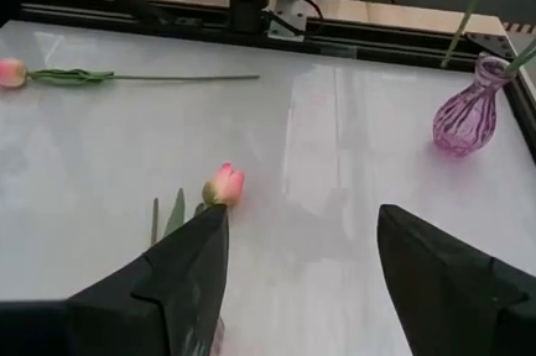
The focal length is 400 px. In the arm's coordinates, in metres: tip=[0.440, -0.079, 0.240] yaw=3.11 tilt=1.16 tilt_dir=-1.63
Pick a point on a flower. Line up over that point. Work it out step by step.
Flower: at (224, 186)
Spot straight below the gripper: below the image
Offset right in the image ≈ -0.037 m
Offset up in the image ≈ 0.185 m
Image right, in the arm's axes = (cos(yaw), sin(yaw)) = (cos(3.11), sin(3.11)) = (-1.000, 0.032)
Image up, in the arm's axes = (-sin(yaw), cos(yaw)) = (-0.032, -1.000)
Move = offset right × image right + offset up × image up = -0.037 × (-1.000, 0.032) + 0.185 × (-0.032, -1.000) = (0.031, -0.186) m
Target = tip + move = (0.440, -0.079) + (0.031, -0.186) = (0.471, -0.265) m
Length of the move = √(0.031² + (-0.186)²) = 0.189 m
Lined up before moving (within 0.02 m)? 0.189 ≥ 0.02, so no
